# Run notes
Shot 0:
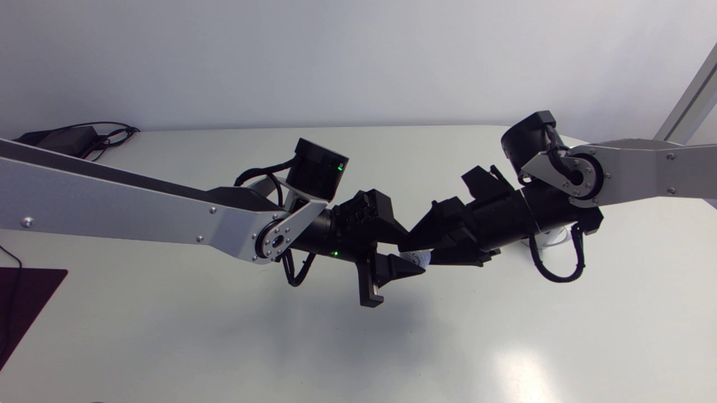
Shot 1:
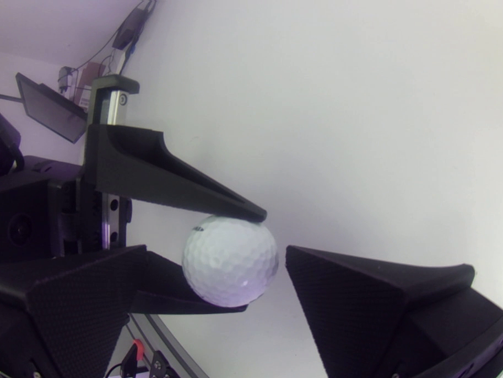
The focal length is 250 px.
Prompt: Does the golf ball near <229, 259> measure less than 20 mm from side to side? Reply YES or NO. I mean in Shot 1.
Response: NO

